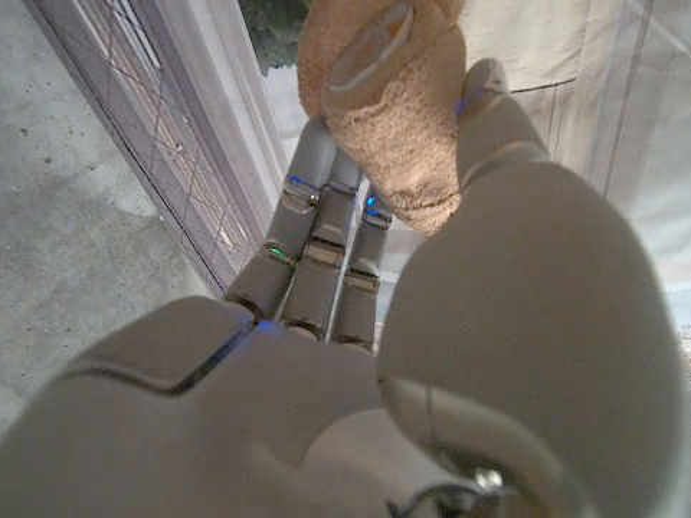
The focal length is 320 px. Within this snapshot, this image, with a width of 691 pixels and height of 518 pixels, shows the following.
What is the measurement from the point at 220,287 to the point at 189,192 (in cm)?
16.8

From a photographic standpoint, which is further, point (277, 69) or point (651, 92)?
point (277, 69)

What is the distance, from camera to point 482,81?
0.322 feet

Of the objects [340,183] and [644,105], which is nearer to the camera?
[340,183]

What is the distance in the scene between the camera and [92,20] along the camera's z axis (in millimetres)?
330

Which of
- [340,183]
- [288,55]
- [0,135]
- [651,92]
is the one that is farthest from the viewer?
[0,135]

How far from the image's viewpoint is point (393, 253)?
15.86 inches

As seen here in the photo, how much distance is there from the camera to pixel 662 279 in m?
0.295

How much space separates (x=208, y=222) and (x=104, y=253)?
0.175m

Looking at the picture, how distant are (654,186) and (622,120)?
6.0cm

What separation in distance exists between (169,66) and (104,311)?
1.151 ft

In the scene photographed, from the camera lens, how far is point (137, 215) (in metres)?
0.570

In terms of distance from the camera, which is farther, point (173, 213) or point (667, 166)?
point (173, 213)

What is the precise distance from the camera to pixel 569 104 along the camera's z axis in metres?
0.265

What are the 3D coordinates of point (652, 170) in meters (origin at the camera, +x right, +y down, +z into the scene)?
(0.262, -0.070, 0.251)

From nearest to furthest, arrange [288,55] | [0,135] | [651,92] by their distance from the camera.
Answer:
1. [651,92]
2. [288,55]
3. [0,135]

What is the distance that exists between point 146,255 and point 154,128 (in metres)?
0.264

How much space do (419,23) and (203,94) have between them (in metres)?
0.339

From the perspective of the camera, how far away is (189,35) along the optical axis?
1.093ft

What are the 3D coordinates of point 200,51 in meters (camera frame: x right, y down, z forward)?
(-0.141, -0.190, 0.340)

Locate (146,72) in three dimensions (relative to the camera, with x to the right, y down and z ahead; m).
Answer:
(-0.202, -0.176, 0.356)

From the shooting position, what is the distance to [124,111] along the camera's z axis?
0.381m

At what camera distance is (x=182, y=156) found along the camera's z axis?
41.2 centimetres
